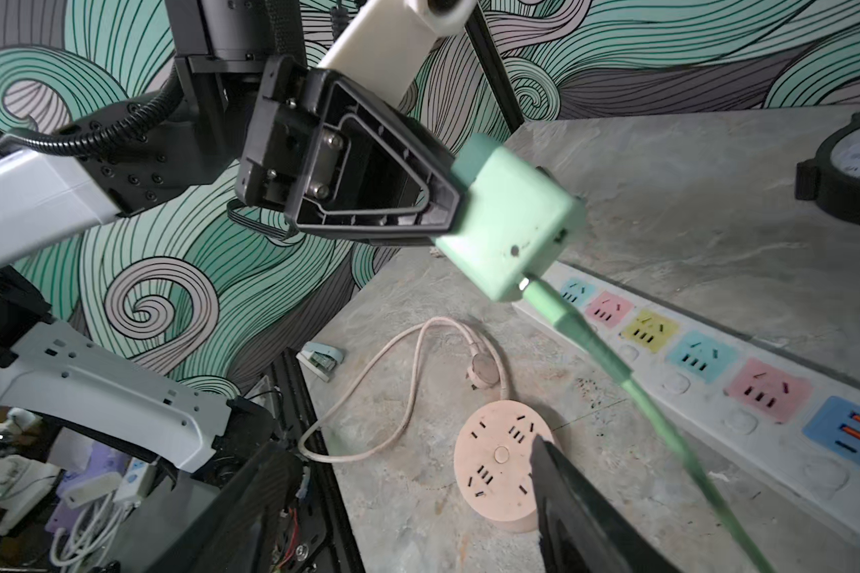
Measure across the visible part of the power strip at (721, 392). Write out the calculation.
Physical size ≈ 8.1 cm
Endpoints: (693, 434), (753, 345)
Size in pixels = √((753 − 693)² + (434 − 345)²) = 107 px
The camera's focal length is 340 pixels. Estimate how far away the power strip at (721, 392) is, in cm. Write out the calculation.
Depth = focal length × physical size / size in pixels = 340 × 8.1 / 107 = 25.7 cm
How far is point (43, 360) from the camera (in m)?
0.291
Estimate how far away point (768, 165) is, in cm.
38.5
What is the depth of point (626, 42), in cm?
54.1
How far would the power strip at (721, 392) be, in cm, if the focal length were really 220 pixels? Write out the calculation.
Depth = focal length × physical size / size in pixels = 220 × 8.1 / 107 = 16.7 cm
